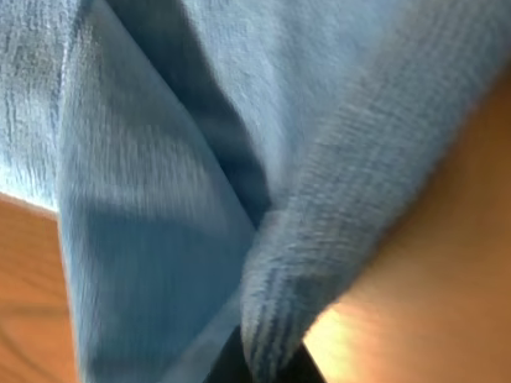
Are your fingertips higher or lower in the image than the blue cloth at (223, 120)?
The fingertips are lower in the image.
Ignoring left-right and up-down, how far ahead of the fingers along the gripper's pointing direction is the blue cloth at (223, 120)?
I'd say 9.4 centimetres.
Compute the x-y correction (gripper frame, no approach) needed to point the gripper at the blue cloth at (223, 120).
You'd move 1.4 centimetres left and 3.5 centimetres up.
